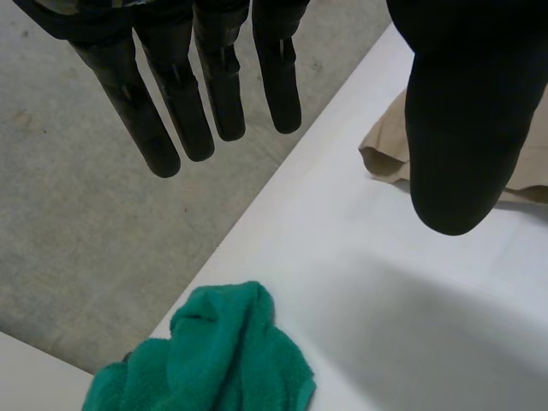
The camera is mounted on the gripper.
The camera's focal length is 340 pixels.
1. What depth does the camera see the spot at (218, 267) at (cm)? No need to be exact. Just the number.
62
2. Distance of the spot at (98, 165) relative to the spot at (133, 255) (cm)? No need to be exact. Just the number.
18
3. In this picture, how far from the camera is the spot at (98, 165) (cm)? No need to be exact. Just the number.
61
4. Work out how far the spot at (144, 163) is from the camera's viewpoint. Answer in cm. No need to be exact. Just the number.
64
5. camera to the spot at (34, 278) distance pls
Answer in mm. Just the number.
595
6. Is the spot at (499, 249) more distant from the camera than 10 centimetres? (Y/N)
Y
